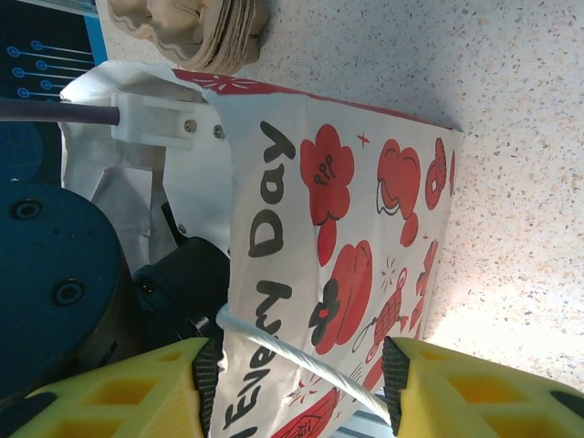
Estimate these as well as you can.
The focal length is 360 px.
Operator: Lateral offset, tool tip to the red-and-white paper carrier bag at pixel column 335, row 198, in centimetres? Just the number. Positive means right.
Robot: 1.6
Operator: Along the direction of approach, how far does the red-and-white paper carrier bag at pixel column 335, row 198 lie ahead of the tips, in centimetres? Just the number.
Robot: 7.1
